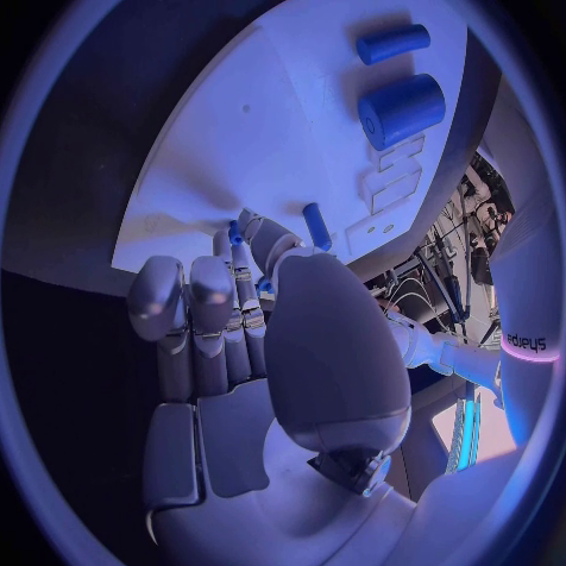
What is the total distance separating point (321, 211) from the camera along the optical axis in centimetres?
17.5

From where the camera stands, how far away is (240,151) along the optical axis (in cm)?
9.3

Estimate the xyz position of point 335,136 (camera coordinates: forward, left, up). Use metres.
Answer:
(0.101, -0.042, 0.092)

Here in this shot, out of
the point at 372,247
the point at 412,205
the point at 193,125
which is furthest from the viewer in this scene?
the point at 372,247

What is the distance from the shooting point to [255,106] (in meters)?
0.072

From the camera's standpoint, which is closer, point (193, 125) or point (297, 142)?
point (193, 125)

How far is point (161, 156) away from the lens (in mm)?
70

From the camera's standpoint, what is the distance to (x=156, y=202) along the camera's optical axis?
0.093 metres

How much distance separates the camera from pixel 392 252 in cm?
44.0

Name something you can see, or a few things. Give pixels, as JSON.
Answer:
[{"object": "small blue peg", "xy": [236, 232]}]

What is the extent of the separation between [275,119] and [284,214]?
0.084 metres

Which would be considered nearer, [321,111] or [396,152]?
[321,111]

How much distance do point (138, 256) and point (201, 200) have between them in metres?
0.090

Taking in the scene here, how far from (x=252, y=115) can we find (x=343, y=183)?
0.107 m

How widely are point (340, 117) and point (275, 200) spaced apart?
0.081 m

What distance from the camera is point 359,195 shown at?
169 mm

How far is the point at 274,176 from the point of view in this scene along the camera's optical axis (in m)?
0.119

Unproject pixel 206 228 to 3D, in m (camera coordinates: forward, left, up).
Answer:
(0.139, 0.073, 0.042)
